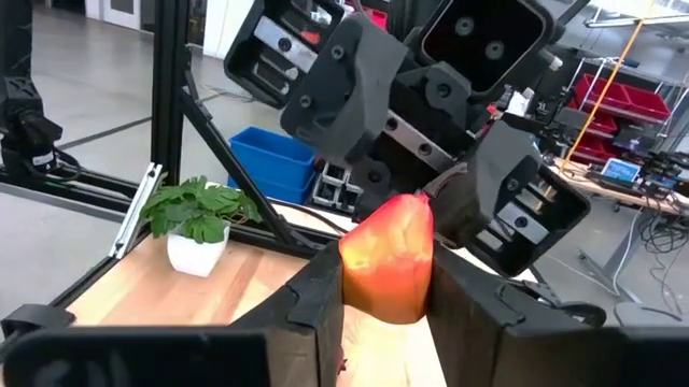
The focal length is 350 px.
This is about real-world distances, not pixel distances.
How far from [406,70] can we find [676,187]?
11.134ft

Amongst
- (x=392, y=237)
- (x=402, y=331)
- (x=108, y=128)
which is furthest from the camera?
(x=108, y=128)

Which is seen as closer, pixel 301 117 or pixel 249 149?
pixel 301 117

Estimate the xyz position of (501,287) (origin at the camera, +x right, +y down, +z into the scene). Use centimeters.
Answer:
(3.3, 1.9, 7.2)

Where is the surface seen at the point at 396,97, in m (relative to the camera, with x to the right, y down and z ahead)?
(0.025, -0.048, 0.169)

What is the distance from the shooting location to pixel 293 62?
16.4 cm

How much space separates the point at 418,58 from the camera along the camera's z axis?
0.177 metres

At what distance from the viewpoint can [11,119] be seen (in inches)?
20.73

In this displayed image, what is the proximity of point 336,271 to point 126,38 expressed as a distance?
22.209 ft

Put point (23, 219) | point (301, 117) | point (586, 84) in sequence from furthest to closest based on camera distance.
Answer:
point (586, 84) → point (23, 219) → point (301, 117)

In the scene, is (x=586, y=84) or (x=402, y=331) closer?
(x=402, y=331)

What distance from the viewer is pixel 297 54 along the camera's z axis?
0.531 feet

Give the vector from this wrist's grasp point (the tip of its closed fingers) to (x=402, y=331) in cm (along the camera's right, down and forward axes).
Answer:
(7.2, 18.2, 40.0)

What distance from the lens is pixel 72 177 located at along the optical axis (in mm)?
609

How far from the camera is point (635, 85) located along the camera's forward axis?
14.871 ft

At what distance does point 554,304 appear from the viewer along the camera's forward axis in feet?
2.044

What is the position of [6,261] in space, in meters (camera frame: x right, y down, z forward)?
(-1.427, 0.279, 1.452)

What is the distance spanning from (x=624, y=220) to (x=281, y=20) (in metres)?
5.178

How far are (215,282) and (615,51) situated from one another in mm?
5939

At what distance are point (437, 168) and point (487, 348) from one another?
11.6cm

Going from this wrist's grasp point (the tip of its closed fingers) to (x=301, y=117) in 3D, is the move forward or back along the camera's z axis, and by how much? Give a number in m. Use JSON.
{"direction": "forward", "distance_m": 0.045}

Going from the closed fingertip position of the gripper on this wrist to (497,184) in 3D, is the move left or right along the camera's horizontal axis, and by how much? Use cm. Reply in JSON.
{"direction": "right", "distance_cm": 4.8}

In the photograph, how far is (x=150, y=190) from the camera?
522mm

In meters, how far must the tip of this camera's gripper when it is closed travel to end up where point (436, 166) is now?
0.076

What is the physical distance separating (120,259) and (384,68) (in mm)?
511

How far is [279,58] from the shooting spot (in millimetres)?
166

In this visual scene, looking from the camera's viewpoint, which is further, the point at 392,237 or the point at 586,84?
the point at 586,84
